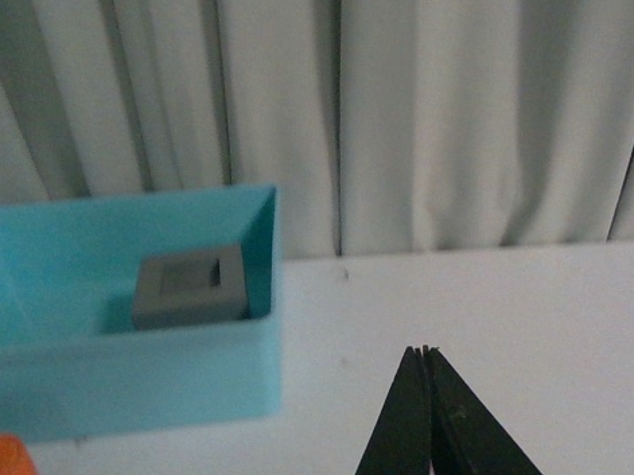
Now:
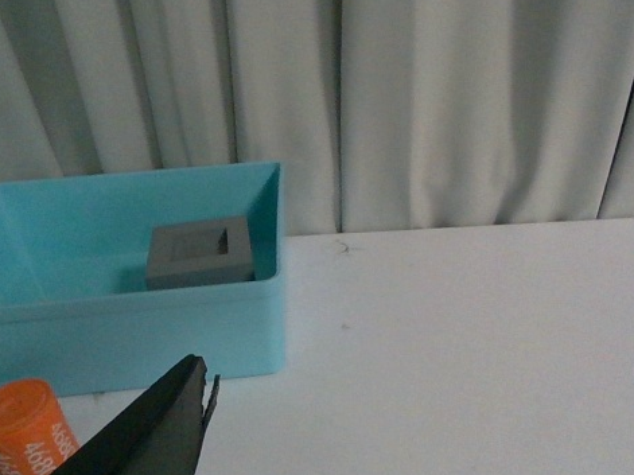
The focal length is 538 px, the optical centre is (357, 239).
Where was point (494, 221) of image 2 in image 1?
[500, 244]
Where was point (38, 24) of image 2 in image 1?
[20, 43]
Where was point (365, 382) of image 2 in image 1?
[367, 424]
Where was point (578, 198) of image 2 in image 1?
[588, 218]
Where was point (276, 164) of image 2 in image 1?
[272, 187]
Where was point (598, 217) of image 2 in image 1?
[609, 238]
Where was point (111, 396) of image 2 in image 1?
[94, 442]
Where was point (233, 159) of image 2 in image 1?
[226, 177]
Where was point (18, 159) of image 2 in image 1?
[0, 183]
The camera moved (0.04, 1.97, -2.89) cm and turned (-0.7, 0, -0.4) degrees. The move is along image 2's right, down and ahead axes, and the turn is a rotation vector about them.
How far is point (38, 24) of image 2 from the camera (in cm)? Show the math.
In image 1: (20, 43)
Lens distortion: small
With the camera's turn undone = (20, 43) rotated by (0.7, 0, 0.4) degrees = (20, 33)
Parallax in x = 20 − 38 = -18 px
Pixels from centre = 20 − 357 = -337 px
Depth = (focal length × move right − pixels from centre × move ahead) ÷ parallax = (538 × 0.04 − (-337) × (-2.89)) ÷ (-18) = (21.52 − 973.93) ÷ (-18) = -952.41 ÷ (-18) = 52.9 cm
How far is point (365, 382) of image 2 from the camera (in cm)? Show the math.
In image 1: (367, 424)
Lens distortion: small
With the camera's turn undone = (367, 424) rotated by (0.7, 0, 0.4) degrees = (366, 417)
Parallax in y = 417 − 382 = 35 px
Pixels from centre = 417 − 239 = 178 px
Depth = (focal length × move down − pixels from centre × move ahead) ÷ parallax = (538 × 1.97 − 178 × (-2.89)) ÷ 35 = (1059.86 − (-514.42)) ÷ 35 = 1574.28 ÷ 35 = 45.0 cm
